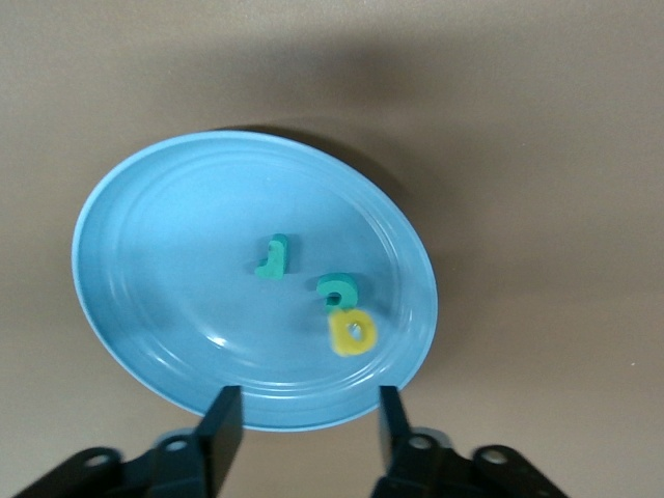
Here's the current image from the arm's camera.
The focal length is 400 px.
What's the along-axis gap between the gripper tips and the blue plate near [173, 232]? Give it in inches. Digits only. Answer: 2.5
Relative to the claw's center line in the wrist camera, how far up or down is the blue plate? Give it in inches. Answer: up by 2.7
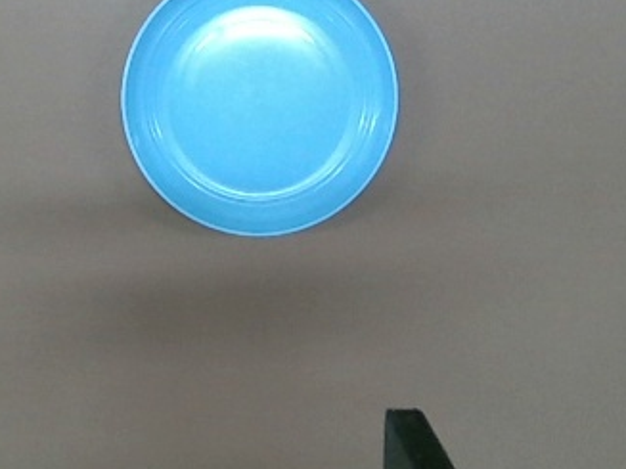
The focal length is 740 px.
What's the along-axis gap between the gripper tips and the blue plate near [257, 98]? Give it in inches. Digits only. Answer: 15.4
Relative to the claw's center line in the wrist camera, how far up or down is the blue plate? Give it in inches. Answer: up by 2.4
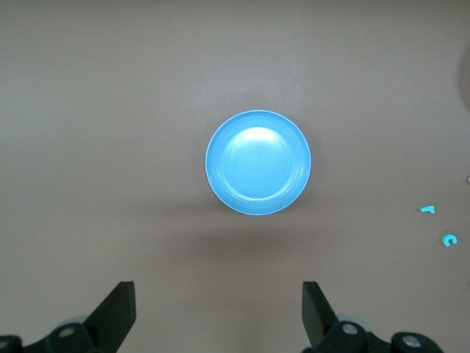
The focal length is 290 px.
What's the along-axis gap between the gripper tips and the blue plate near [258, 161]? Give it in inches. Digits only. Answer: 15.5
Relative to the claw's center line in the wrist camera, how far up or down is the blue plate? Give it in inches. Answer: up by 2.5
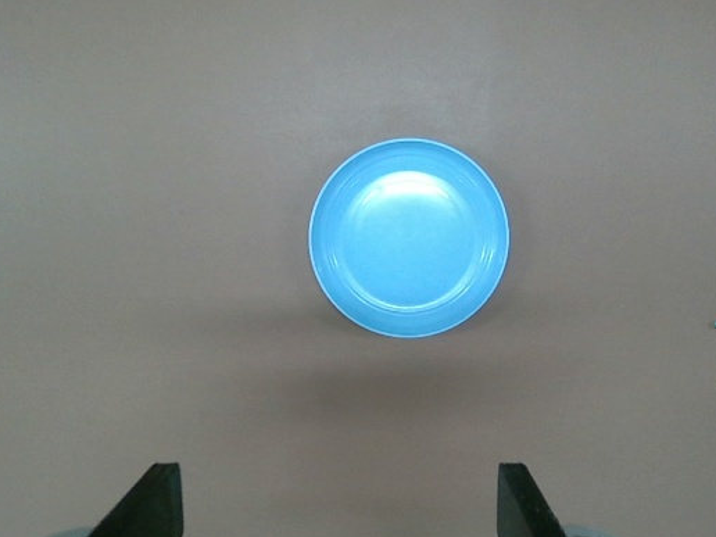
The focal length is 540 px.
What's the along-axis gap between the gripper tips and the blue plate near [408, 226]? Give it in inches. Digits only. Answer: 15.4
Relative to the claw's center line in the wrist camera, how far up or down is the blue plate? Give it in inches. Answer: up by 2.9
